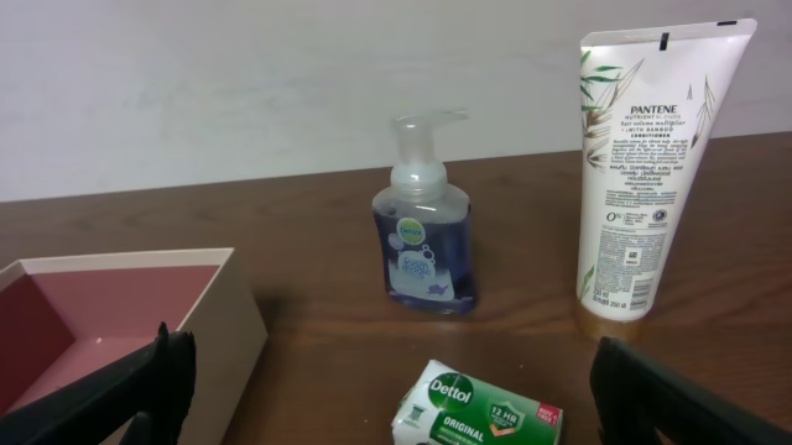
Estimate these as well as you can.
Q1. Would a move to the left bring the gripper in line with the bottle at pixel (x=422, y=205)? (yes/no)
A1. no

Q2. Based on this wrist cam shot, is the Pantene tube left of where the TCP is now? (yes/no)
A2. no

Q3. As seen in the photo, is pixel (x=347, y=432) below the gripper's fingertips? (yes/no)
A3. yes

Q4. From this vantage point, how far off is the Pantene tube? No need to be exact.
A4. 21 centimetres

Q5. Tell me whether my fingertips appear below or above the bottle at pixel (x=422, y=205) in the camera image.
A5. below

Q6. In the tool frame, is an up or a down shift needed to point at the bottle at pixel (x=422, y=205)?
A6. down

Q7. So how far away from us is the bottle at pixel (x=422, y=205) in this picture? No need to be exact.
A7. 29 centimetres

